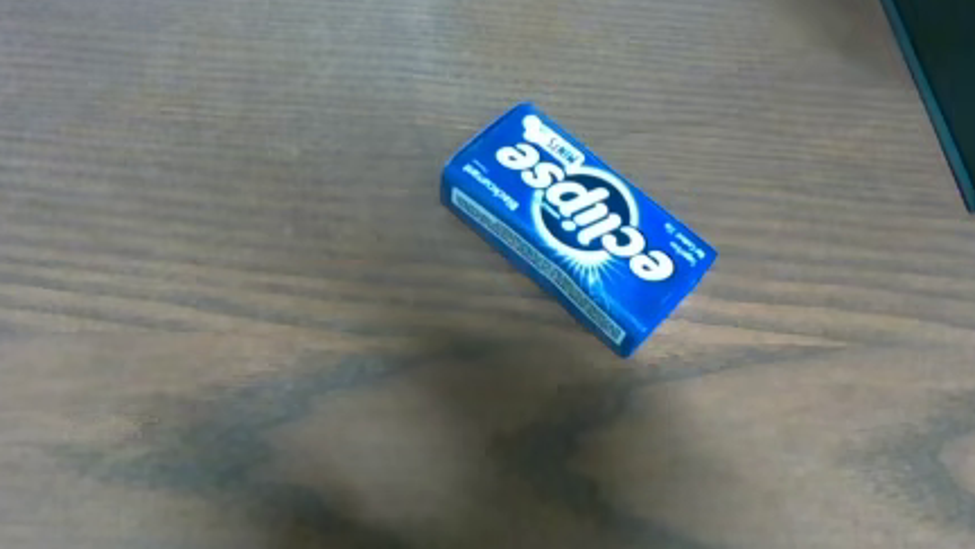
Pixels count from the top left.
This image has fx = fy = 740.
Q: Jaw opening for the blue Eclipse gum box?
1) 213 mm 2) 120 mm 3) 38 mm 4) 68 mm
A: 3
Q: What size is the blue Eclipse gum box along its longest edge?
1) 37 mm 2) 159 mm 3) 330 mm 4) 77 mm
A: 4
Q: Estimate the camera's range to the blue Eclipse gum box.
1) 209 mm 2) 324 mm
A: 1
